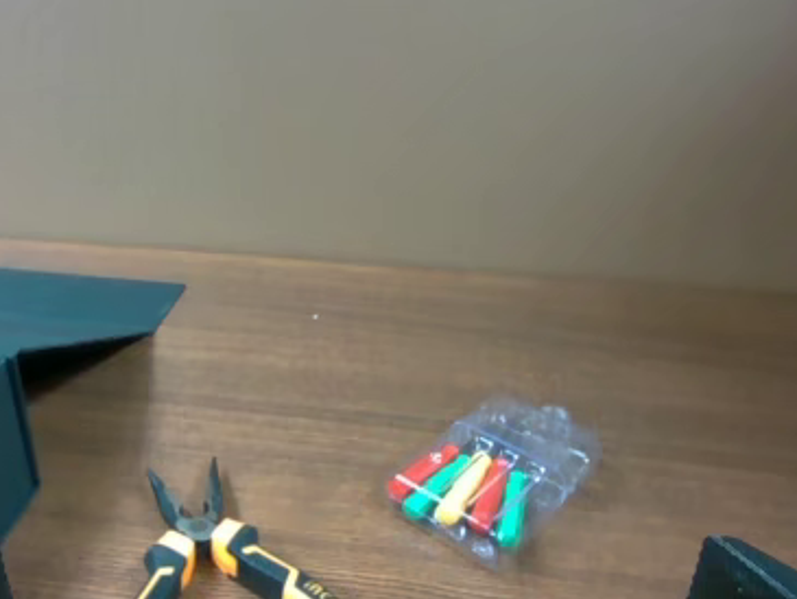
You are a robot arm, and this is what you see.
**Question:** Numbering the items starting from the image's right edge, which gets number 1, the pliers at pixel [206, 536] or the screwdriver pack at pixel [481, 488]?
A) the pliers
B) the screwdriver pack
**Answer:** B)

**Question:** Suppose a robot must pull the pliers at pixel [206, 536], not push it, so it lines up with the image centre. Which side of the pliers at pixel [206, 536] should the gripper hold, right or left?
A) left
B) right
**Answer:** B)

